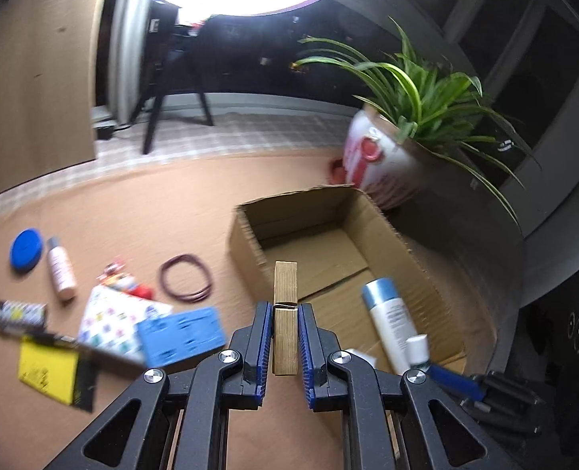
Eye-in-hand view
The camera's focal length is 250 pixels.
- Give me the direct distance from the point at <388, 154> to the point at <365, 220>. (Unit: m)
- Around 0.091 m.
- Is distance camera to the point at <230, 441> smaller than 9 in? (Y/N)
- Y.
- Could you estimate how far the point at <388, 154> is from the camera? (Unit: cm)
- I'd say 28.5 cm.
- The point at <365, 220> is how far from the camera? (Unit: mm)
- It's about 300 mm away.
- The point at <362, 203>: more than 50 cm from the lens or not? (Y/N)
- N.
